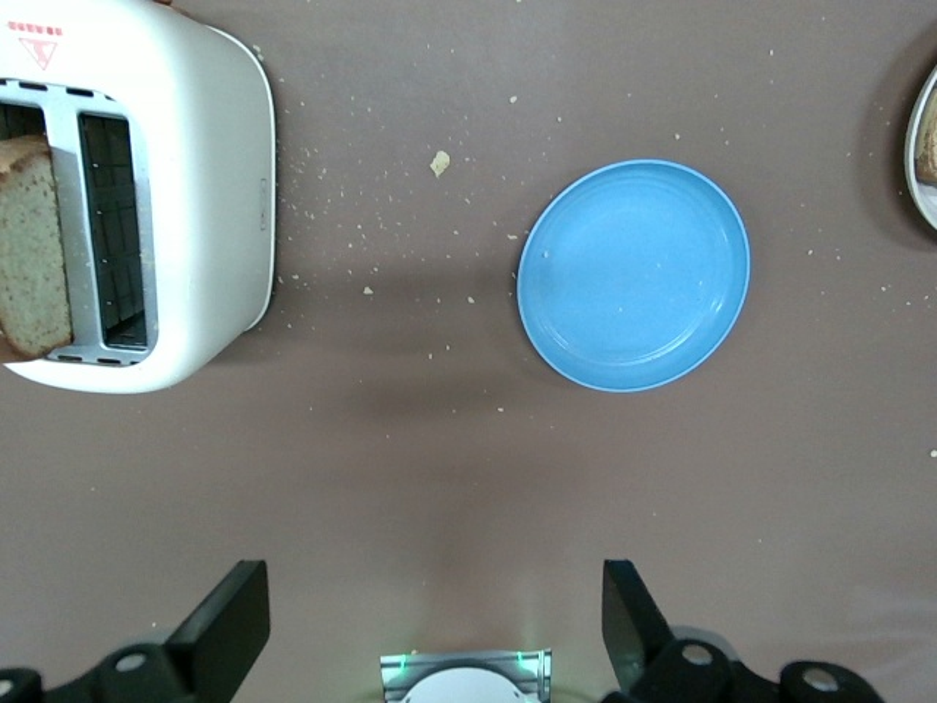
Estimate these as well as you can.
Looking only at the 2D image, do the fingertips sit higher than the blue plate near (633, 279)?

no

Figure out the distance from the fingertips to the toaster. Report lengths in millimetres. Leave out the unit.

275

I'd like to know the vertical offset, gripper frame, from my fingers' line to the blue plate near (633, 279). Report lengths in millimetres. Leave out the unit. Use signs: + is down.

-102

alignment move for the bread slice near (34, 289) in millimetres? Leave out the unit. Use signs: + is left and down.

219, -86

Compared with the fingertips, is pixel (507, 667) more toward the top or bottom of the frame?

bottom

